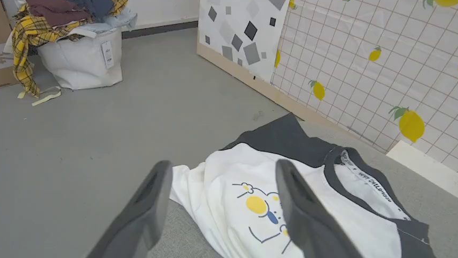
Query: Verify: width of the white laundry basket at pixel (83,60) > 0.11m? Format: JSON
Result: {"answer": true}
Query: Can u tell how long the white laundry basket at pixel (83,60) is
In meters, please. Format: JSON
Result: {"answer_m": 0.30}
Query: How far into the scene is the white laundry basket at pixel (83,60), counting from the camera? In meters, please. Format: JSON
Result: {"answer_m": 1.04}
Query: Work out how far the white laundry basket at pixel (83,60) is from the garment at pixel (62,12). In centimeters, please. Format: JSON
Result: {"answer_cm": 18}
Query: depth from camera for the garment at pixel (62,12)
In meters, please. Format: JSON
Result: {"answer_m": 0.91}
